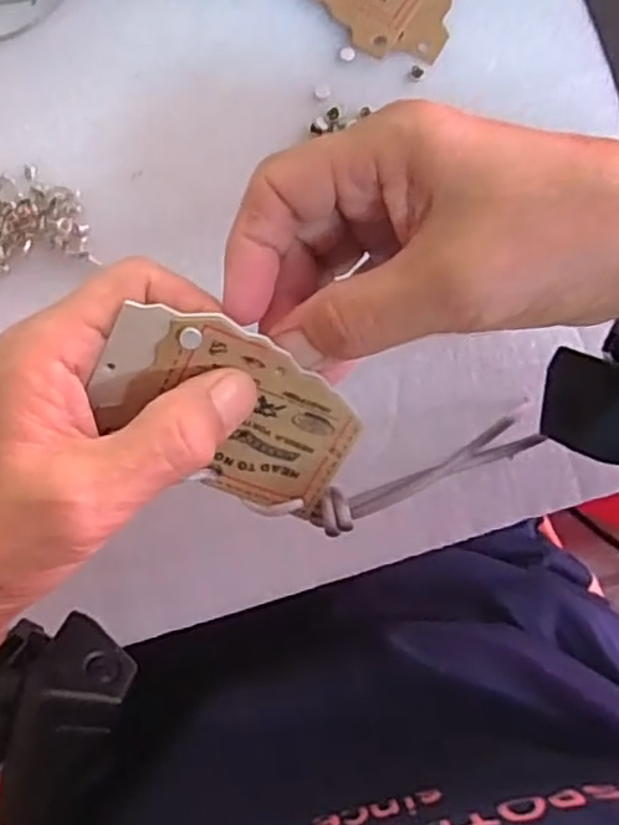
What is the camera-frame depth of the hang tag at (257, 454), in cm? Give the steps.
Edges: (104, 342), (345, 460)
Actual span across the line of sight ≈ 8.4 cm
Span in the image = √((345 - 104)² + (460 - 342)²) = 268 px
Focal length ≈ 720 px
Depth = focal length · actual span / span in the image = 720 · 8.4 / 268 = 22.6 cm
